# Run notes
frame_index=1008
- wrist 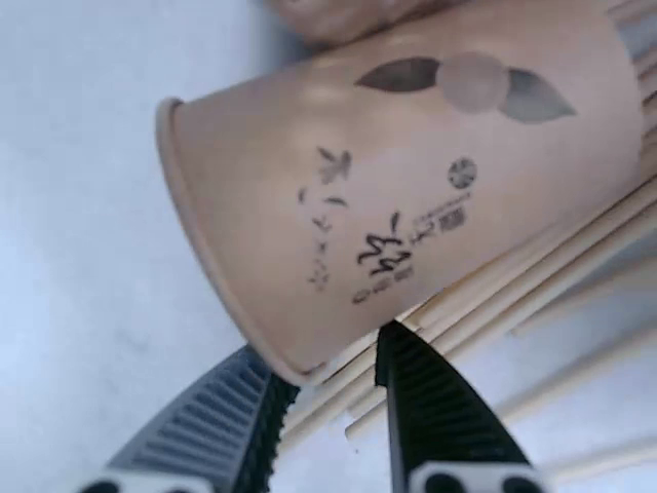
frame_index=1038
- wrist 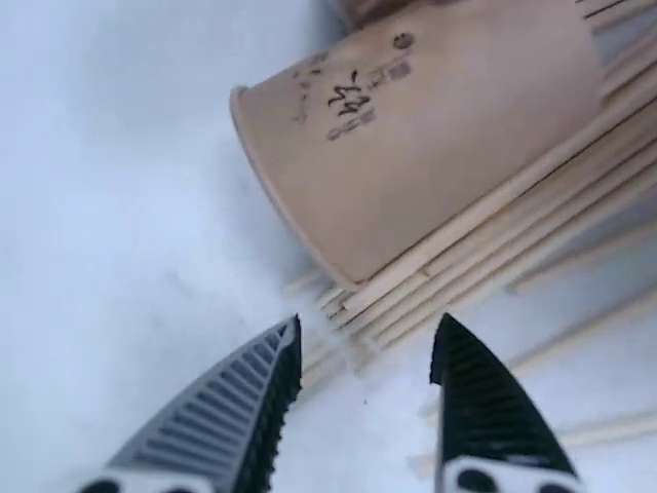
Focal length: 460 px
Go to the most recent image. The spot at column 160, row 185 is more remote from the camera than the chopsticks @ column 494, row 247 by 4.5 cm.
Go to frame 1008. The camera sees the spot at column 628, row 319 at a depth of 15.3 cm.
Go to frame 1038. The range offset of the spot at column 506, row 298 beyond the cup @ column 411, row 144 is 4.9 cm.
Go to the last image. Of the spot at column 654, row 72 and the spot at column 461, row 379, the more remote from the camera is the spot at column 654, row 72.
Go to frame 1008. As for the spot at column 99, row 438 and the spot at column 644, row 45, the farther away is the spot at column 99, row 438.
